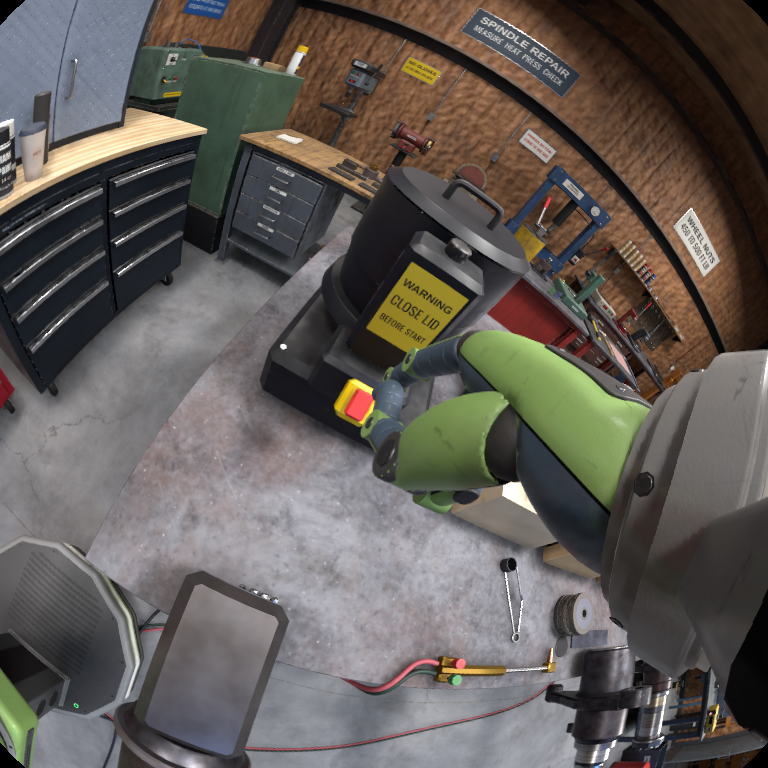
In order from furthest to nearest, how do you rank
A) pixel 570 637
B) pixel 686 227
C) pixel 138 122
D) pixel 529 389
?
pixel 686 227
pixel 138 122
pixel 570 637
pixel 529 389

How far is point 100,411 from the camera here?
1.005m

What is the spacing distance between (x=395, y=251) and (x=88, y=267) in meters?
1.235

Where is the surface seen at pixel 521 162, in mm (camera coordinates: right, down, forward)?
(1562, -2517, 2749)

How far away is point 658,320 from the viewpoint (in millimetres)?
3423

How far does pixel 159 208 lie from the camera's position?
100.0 centimetres

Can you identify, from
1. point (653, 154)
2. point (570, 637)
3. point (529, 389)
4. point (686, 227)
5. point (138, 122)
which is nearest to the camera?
point (529, 389)

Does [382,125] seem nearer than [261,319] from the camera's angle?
No

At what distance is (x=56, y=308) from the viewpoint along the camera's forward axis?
2.272 feet

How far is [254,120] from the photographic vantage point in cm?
120.7

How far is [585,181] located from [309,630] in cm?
432.5

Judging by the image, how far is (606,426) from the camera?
5.2cm

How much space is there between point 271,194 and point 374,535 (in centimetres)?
167.6

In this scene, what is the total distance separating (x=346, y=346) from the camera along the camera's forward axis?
43.8cm

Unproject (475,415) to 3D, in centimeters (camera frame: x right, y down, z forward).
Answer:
(2.4, 0.8, 8.2)

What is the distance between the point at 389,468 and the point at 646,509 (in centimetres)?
9.1

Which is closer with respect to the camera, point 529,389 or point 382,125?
point 529,389

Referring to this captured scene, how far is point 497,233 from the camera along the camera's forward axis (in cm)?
42.5

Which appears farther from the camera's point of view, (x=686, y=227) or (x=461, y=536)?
(x=686, y=227)

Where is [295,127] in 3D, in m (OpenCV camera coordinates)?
(-1.116, -3.236, 2.969)

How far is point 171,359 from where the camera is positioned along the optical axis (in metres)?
1.325

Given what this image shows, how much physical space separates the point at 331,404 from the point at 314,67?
4261 millimetres

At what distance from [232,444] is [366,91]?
373.8cm
